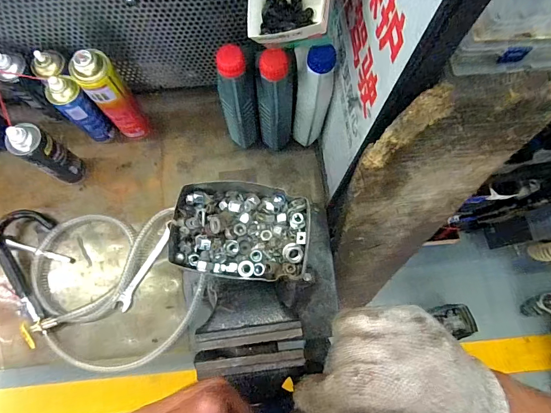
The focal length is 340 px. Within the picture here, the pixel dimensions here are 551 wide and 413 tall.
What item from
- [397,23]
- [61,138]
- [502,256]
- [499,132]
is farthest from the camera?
[502,256]

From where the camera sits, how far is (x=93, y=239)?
29.25 inches

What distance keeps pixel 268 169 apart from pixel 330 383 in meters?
0.61

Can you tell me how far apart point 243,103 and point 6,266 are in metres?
0.58

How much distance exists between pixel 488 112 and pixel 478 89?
33 mm

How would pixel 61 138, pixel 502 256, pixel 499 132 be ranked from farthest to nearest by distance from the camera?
1. pixel 502 256
2. pixel 61 138
3. pixel 499 132

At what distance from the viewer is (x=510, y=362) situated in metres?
1.44

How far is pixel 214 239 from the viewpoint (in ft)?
1.62

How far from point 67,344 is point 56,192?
324 mm

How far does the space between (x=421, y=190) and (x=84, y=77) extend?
1.952 feet

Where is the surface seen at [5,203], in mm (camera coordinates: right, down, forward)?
(-575, -5, 736)

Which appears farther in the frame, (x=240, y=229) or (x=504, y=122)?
(x=240, y=229)

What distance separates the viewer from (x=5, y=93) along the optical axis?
0.70 meters

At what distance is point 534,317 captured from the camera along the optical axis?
4.595 ft

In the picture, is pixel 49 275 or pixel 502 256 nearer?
pixel 49 275

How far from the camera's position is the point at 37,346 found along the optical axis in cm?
66.7

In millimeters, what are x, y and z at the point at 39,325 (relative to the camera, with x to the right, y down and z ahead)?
(-457, 230, 659)

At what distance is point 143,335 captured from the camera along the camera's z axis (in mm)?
685

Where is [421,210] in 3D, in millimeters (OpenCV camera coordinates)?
(235, 7, 550)

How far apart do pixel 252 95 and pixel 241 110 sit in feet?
0.11

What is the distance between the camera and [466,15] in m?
0.26

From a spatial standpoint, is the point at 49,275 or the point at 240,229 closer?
the point at 240,229

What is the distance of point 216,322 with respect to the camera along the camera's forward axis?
48.7 centimetres
